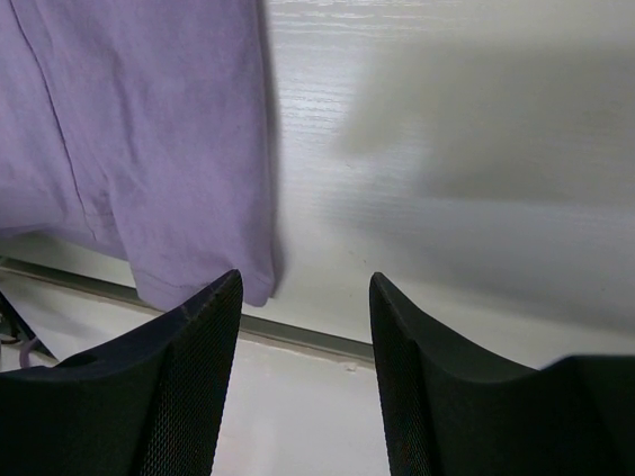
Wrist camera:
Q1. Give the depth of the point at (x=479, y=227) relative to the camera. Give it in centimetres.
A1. 16.6cm

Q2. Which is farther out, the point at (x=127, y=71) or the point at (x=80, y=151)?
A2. The point at (x=80, y=151)

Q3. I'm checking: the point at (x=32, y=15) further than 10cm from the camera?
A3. Yes

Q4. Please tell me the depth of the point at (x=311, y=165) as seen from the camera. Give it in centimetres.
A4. 17.6cm

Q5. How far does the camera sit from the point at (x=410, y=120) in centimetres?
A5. 15.0cm

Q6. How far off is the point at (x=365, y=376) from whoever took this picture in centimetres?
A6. 23.8cm

